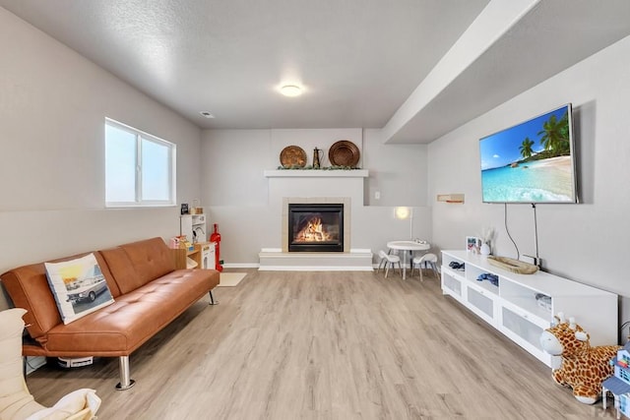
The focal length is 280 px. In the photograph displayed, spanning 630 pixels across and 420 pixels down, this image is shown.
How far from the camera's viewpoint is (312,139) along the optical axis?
540 centimetres

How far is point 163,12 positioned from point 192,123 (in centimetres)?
316

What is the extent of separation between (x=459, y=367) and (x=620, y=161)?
6.01 feet

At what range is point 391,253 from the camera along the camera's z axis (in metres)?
5.16

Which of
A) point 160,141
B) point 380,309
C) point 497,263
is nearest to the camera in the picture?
point 497,263

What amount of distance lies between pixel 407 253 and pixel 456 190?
1480 mm

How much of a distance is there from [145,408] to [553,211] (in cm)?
343

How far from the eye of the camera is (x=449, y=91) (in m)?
2.78

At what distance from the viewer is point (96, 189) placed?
2.84 m

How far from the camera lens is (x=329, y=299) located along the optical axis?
3568mm

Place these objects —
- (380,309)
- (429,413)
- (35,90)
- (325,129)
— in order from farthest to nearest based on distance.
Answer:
1. (325,129)
2. (380,309)
3. (35,90)
4. (429,413)

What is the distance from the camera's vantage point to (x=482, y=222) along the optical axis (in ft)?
11.7

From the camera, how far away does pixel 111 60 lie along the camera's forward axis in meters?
2.72

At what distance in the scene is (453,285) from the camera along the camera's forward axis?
352 centimetres

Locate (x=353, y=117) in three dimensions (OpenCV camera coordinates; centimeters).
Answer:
(64, -151, 462)

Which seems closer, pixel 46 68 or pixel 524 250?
pixel 46 68

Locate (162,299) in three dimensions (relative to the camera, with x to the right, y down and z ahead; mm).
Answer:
(-1282, 755, 2379)

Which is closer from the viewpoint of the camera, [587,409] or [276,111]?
[587,409]

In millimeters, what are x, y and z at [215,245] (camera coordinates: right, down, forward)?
(-1676, 594, 4734)

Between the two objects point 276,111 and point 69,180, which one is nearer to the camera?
point 69,180

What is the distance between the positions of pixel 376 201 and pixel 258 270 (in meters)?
2.58

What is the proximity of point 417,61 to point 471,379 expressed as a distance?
108 inches

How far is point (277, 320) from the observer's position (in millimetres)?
2959
